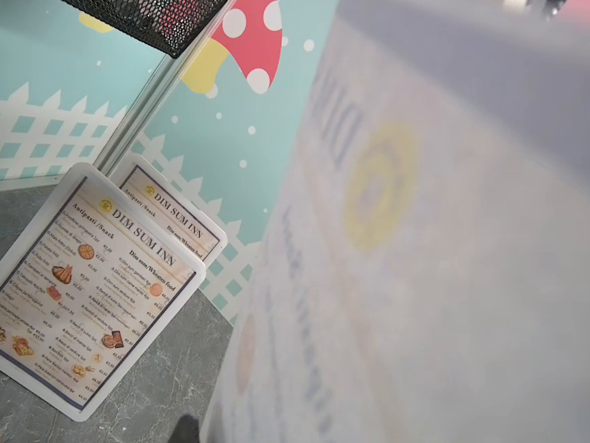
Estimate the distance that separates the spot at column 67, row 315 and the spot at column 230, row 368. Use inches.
Straight line: 12.8 in.

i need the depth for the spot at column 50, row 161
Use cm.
The camera is 57.9 cm from the spot at column 50, row 161.

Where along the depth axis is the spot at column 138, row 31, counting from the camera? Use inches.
11.4 in or so.

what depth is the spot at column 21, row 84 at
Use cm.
Its depth is about 42.2 cm.

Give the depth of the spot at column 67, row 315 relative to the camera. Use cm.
About 31.9 cm from the camera.

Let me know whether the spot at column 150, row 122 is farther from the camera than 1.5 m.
nope

